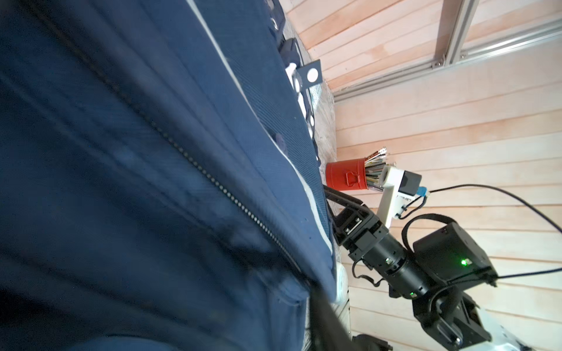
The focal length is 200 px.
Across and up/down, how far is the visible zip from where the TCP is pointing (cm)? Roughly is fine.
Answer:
left: 4cm; up: 8cm
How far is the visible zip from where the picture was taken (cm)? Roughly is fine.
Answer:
5cm
